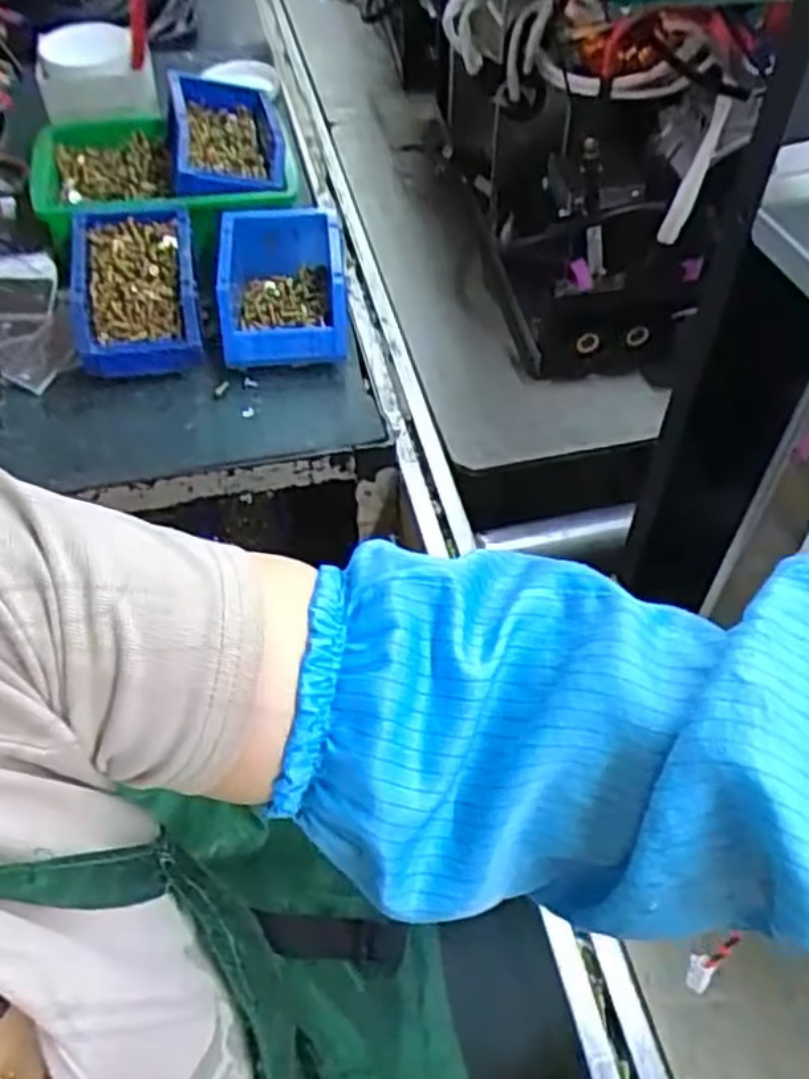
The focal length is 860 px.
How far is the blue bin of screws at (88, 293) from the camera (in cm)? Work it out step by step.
Opposite edges: (135, 209), (135, 378)
Physical size ~ 15.0 cm
Size in the image = 378 - 209 = 169 px
Distance from the camera = focal length * physical size / size in the image = 860 * 15.0 / 169 = 76.3 cm
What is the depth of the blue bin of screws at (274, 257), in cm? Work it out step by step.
Opposite edges: (281, 210), (281, 367)
Physical size ~ 14.2 cm
Size in the image = 367 - 210 = 157 px
Distance from the camera = focal length * physical size / size in the image = 860 * 14.2 / 157 = 77.8 cm
